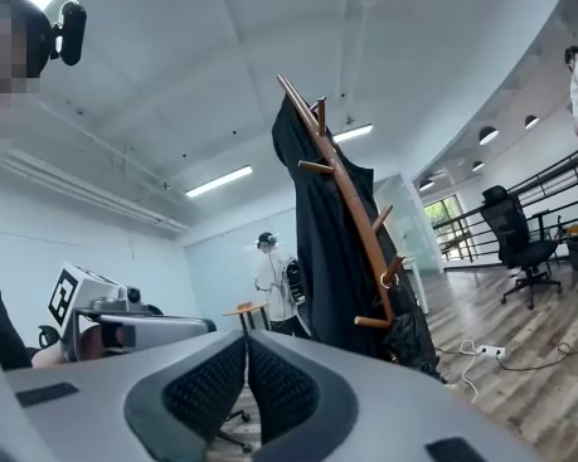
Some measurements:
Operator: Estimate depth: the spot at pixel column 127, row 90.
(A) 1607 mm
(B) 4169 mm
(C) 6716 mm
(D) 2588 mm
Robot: A
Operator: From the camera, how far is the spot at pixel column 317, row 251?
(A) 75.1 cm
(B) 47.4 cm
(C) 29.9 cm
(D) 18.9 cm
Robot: B
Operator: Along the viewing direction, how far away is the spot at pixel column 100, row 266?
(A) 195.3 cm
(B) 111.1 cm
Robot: A
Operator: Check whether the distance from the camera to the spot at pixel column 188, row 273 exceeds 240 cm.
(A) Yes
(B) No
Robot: A
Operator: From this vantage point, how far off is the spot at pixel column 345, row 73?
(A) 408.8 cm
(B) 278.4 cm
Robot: B
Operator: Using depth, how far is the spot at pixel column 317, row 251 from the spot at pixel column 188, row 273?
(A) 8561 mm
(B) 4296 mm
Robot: B
